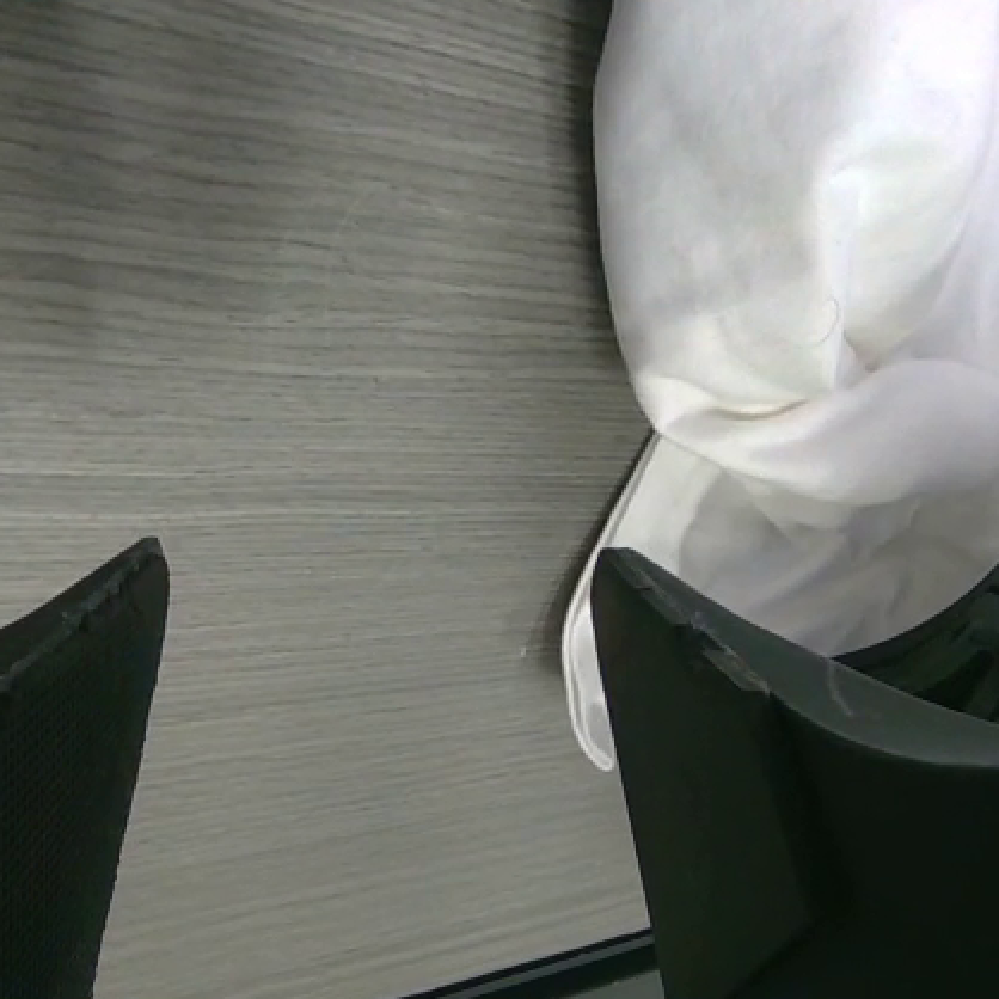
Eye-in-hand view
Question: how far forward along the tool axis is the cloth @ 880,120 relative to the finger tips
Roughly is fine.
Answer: Close to 7 centimetres.

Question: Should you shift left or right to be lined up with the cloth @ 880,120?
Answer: Going by the photo, right.

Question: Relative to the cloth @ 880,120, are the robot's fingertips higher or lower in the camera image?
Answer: The robot's fingertips are lower in the camera image.

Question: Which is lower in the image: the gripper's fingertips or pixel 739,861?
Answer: In the image, pixel 739,861 appears lower than the gripper's fingertips.

